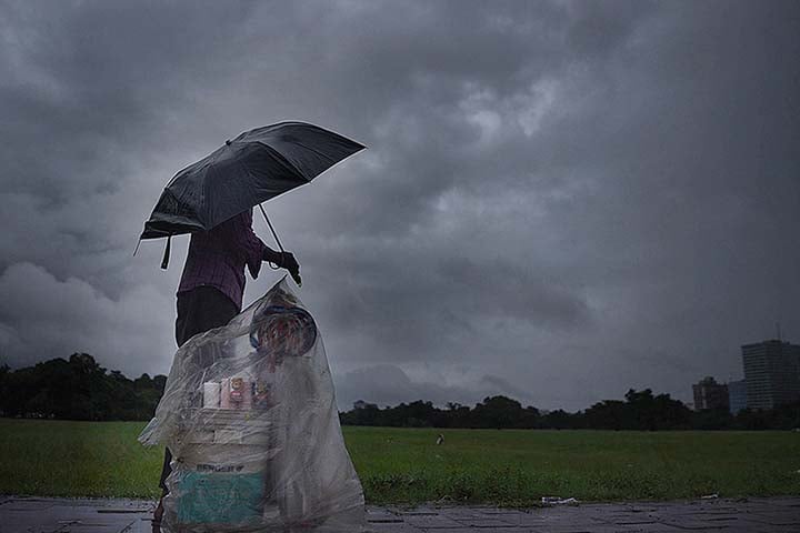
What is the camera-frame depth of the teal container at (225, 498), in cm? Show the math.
Opposite edges: (176, 499), (263, 500)
Actual span parallel to the image plane: about 29.9 cm
Apparent span = sqrt((263 - 176)^2 + (500 - 499)^2) = 87 px
Focal length: about 790 px
Depth = focal length * actual span / apparent span = 790 * 29.9 / 87 = 271.5 cm
